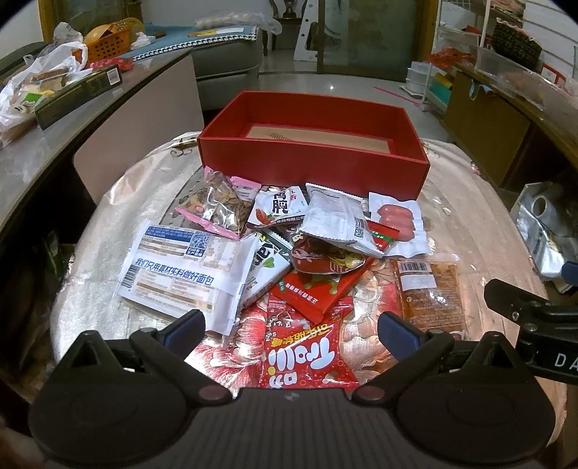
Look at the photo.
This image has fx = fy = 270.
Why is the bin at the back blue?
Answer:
The bin at the back is actually red, not blue.
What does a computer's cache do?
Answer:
It keeps frequently used data close at hand so it can be accessed faster.
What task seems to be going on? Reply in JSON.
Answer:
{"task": "picking up packets and placing them in the bin"}
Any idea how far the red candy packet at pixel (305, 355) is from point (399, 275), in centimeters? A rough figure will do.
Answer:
~13 cm
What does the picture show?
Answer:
A black gripper is in front of a pile of colorful snack packets and an empty red bin on a covered table, with cluttered counters on both sides.
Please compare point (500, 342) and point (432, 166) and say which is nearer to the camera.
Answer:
point (500, 342)
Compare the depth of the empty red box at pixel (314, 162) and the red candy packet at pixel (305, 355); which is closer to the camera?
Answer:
the red candy packet
